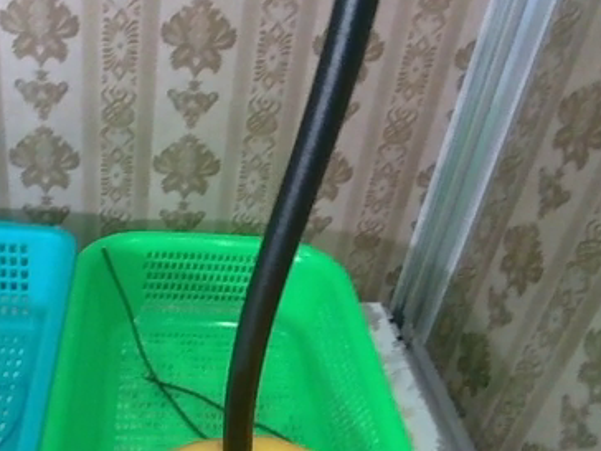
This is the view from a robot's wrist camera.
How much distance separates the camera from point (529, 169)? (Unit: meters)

0.616

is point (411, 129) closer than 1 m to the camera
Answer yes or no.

Yes

